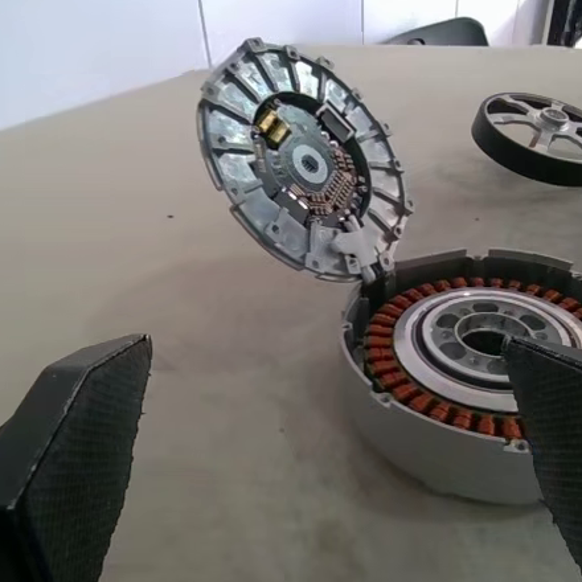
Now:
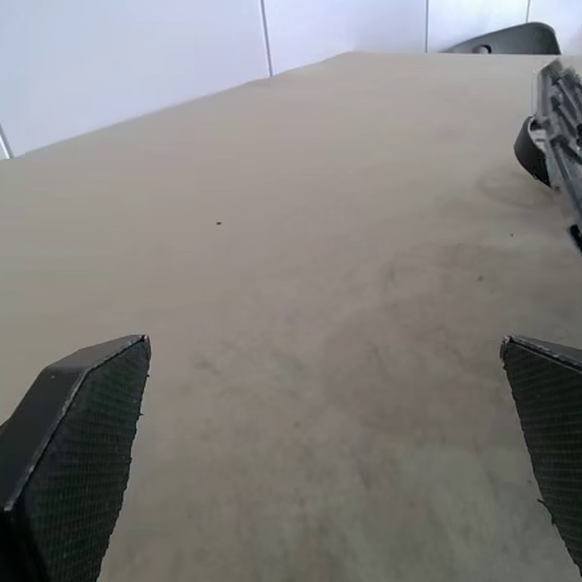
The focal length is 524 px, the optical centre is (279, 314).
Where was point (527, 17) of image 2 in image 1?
[456, 12]
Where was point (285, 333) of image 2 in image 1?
[256, 332]
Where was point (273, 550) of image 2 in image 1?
[272, 576]
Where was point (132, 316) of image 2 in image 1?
[85, 322]
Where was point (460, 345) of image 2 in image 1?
hidden
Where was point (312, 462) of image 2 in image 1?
[303, 471]
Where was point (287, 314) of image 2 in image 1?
[256, 311]
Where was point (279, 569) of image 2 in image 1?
out of view
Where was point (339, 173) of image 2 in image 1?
hidden
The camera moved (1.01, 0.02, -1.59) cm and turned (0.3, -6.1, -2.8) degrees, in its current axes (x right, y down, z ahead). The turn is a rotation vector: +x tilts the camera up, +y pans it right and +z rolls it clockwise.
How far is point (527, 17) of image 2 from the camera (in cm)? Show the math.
Match in image 1: (456, 12)
Lens distortion: too large to triangulate
Depth ~ 103.8 cm
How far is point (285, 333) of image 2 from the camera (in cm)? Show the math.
Match in image 1: (256, 332)
Lens distortion: small
Without the rotation = (256, 332) rotated by (-0.3, 6.1, 2.8) degrees = (311, 335)
Shift in x = 311 - 285 = 26 px
Pixels from centre = 311 - 279 = 32 px
Depth = (focal length * move right - pixels from centre * move ahead) / shift = (524 * 1.01 - 32 * (-1.59)) / 26 = (529.24 - (-50.88)) / 26 = 580.12 / 26 = 22.3 cm
